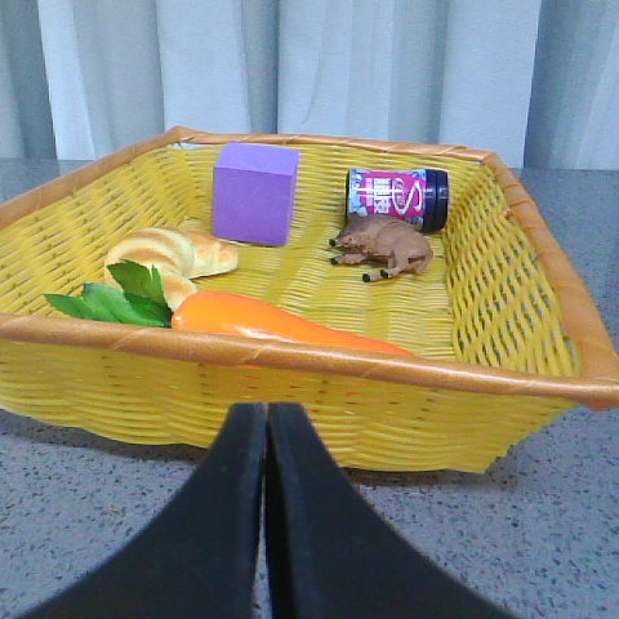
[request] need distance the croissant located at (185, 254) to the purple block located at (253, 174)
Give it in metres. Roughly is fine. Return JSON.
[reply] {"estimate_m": 0.10}
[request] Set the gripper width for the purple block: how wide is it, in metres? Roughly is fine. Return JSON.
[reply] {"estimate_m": 0.06}
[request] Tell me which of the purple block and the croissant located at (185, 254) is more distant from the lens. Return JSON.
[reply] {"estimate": "purple block"}
